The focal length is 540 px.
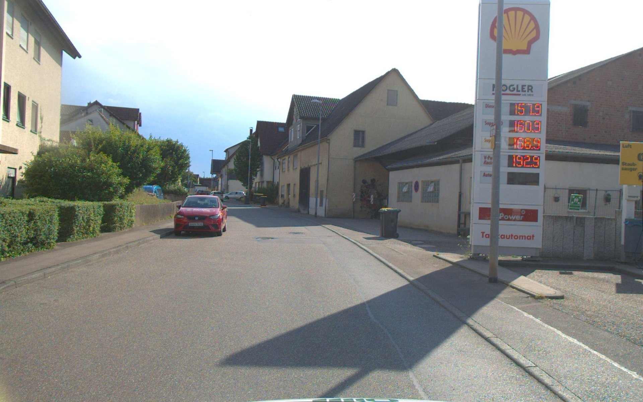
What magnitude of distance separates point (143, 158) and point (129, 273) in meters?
11.4

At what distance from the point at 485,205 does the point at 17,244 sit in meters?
10.5

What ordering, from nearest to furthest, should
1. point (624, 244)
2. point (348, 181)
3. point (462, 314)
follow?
point (462, 314), point (624, 244), point (348, 181)

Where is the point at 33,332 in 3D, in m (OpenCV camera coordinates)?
(-3.24, 1.42, 5.98)

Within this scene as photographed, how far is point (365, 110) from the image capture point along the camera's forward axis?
4103cm

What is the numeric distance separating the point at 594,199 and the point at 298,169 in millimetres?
33246

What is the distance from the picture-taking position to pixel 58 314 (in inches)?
274

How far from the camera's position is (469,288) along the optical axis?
8.83 metres

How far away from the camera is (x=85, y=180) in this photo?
59.6ft

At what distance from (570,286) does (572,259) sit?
4389 millimetres

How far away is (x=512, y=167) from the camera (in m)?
13.3

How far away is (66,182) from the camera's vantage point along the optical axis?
17938mm

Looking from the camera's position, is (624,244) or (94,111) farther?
(94,111)

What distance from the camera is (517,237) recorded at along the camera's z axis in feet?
43.4

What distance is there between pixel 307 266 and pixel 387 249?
14.3 feet

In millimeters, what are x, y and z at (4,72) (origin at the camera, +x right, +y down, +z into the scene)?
(-10519, -3894, 17650)

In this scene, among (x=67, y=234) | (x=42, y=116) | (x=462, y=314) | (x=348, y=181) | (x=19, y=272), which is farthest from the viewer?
(x=348, y=181)

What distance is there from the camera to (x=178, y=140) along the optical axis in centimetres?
5286

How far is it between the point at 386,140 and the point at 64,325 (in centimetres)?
3640

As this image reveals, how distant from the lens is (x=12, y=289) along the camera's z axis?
841 centimetres

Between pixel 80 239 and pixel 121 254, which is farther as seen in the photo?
pixel 80 239

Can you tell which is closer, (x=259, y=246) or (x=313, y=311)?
(x=313, y=311)

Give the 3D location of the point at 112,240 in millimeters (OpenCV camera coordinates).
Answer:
(-6307, 1203, 15872)
